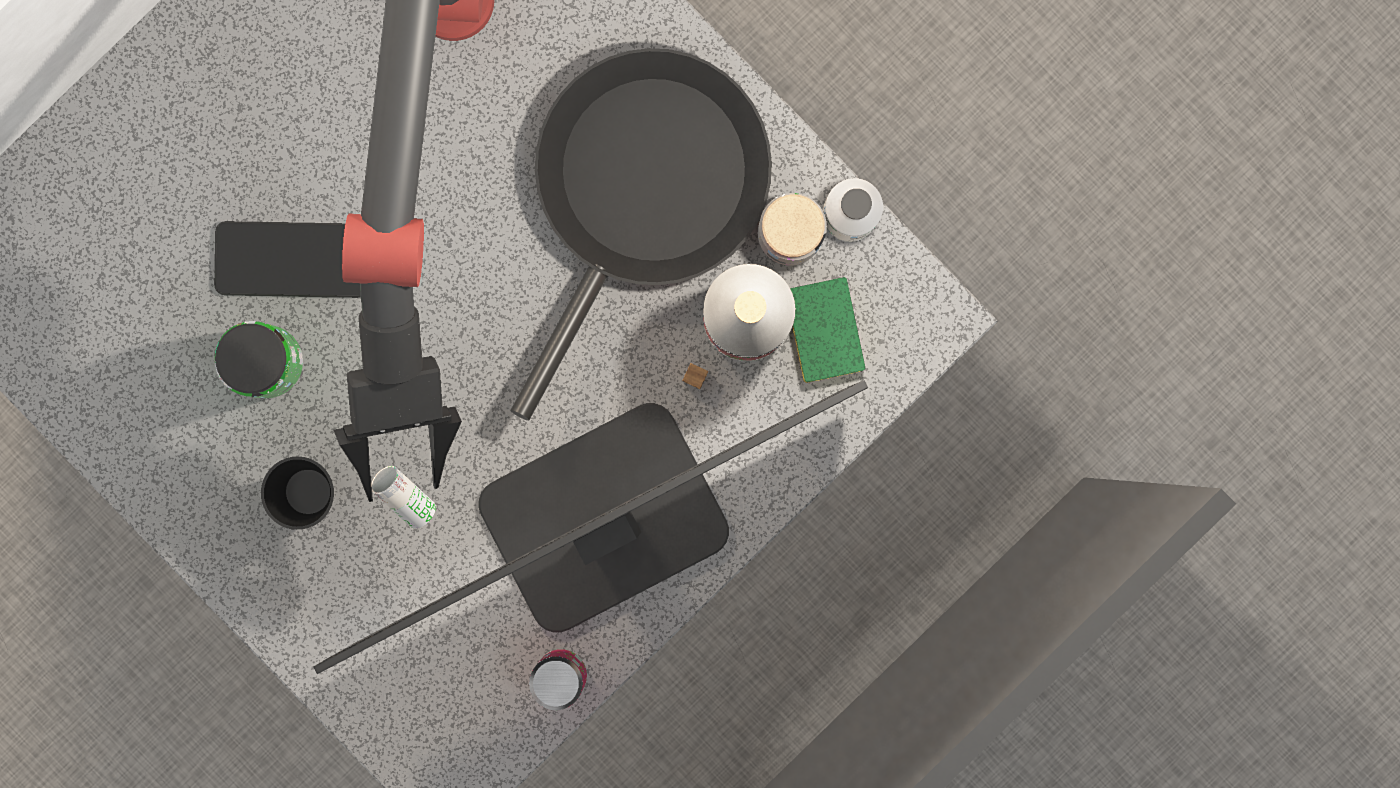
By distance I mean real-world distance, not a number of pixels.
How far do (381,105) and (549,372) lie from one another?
0.436m

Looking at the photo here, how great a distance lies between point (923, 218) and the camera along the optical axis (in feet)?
15.071

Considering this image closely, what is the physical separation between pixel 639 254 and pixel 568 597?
1.172 feet

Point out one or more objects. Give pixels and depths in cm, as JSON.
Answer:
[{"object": "phone", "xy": [281, 260], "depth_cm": 373.1}, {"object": "pan", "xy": [646, 180], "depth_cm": 373.7}]

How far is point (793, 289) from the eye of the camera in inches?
145.71

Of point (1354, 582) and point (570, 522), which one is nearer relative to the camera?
point (570, 522)

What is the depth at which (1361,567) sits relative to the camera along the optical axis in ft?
15.049

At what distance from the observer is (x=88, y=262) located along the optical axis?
12.269 feet

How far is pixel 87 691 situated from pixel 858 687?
967 mm

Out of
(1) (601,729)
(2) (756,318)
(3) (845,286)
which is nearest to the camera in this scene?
(2) (756,318)

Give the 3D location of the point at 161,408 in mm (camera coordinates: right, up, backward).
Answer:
(-550, -15, -3737)

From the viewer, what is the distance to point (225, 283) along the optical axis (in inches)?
146.89

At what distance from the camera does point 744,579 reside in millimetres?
4587

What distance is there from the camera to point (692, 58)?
3698 millimetres

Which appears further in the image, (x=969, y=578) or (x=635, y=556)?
(x=969, y=578)

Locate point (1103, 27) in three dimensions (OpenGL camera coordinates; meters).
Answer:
(0.507, 0.461, -4.597)

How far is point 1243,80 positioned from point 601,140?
1171mm

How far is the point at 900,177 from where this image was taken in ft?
15.073
